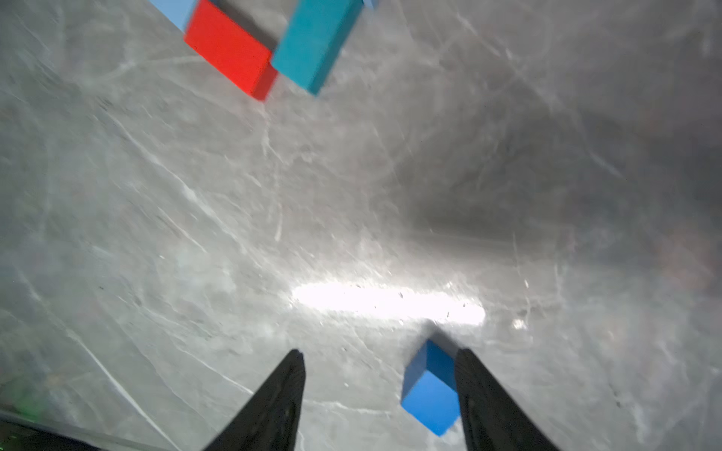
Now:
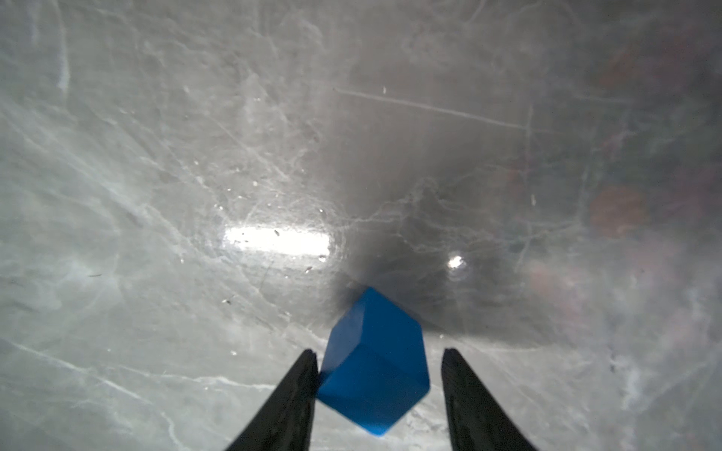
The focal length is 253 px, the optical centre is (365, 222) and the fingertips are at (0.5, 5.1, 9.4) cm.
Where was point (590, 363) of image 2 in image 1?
[599, 399]
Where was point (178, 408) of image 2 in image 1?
[308, 425]
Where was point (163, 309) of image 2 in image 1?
[307, 354]
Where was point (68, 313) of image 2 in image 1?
[255, 356]
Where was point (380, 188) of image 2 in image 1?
[433, 280]
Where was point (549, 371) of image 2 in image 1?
[567, 405]
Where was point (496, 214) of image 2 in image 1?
[504, 292]
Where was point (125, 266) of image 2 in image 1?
[291, 327]
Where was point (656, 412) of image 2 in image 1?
[670, 445]
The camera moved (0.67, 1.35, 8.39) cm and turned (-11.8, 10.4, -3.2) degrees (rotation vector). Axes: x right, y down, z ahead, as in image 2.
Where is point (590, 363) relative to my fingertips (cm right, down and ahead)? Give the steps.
Same point in image 1: (599, 399)
Lens distortion: small
Without the rotation = (599, 399) rotated by (11.8, -10.4, 3.2) degrees = (501, 323)
Disparity in x = 501 - 590 = -89 px
Pixels from centre = 501 - 365 = 136 px
Depth = (focal length · move right - pixels from centre · move ahead) / disparity = (253 · 0.67 - 136 · 8.39) / (-89) = (169.51 - 1141.04) / (-89) = -971.53 / (-89) = 10.9 cm
Right of the camera ≈ 9.7 cm
Down from the camera ≈ 5.7 cm
From the fingertips = (right, down, depth) - fingertips = (9.7, 5.7, 10.9) - (0.5, 5.1, 9.4) = (9.2, 0.6, 1.5) cm
Would closing now pinch that exact spot? no
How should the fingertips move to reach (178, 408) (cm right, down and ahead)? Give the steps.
Same point in image 1: (308, 425)
Lens distortion: small
Without the rotation = (308, 425) rotated by (11.8, -10.4, 3.2) degrees = (259, 355)
Disparity in x = 259 - 178 = 81 px
Pixels from centre = 259 - 365 = -106 px
Depth = (focal length · move right - pixels from centre · move ahead) / disparity = (253 · 0.67 - (-106) · 8.39) / 81 = (169.51 - (-889.34)) / 81 = 1058.85 / 81 = 13.1 cm
Right of the camera ≈ -9.7 cm
Down from the camera ≈ 9.0 cm
From the fingertips = (right, down, depth) - fingertips = (-9.7, 9.0, 13.1) - (0.5, 5.1, 9.4) = (-10.2, 3.9, 3.7) cm
Would closing now pinch that exact spot? no
